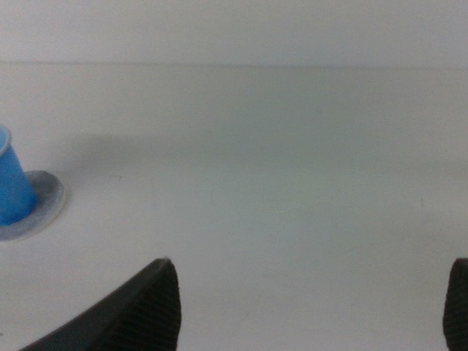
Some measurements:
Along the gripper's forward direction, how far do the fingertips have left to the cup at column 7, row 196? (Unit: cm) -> Looks like 26 cm.
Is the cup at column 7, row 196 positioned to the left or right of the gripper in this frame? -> That's left.
